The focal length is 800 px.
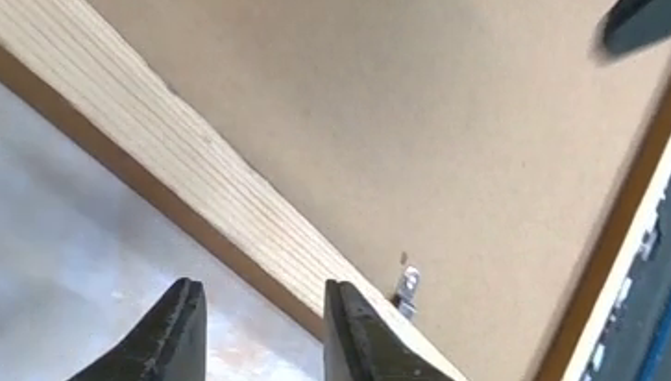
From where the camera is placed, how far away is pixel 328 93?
18.7cm

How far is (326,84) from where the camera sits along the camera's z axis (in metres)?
0.187

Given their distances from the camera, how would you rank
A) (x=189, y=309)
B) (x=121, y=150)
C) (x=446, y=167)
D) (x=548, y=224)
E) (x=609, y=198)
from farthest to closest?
1. (x=609, y=198)
2. (x=548, y=224)
3. (x=446, y=167)
4. (x=121, y=150)
5. (x=189, y=309)

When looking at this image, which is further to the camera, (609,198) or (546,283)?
(609,198)

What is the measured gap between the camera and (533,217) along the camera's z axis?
0.913 feet

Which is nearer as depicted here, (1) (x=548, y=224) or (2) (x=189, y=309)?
(2) (x=189, y=309)

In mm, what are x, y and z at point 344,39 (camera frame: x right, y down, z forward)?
(2, -35, 189)

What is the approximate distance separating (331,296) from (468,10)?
11.7 centimetres

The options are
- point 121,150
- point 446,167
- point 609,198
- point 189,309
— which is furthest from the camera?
point 609,198

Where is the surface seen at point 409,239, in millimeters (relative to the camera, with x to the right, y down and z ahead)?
(20, 14, 225)

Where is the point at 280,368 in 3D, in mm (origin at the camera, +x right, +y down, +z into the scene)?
(-15, 47, 208)

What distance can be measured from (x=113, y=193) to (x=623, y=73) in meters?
0.220

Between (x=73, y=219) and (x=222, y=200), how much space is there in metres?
0.029

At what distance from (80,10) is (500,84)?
15.0 centimetres

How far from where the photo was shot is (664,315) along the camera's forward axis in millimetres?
424

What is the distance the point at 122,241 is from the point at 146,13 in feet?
0.154

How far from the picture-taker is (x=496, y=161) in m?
0.252

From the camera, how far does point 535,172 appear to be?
273 millimetres

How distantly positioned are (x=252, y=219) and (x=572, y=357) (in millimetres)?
183

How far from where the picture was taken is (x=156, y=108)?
0.460 feet

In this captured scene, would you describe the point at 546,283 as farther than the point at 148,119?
Yes

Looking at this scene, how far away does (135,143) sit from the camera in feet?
0.455

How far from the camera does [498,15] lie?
23.7 centimetres
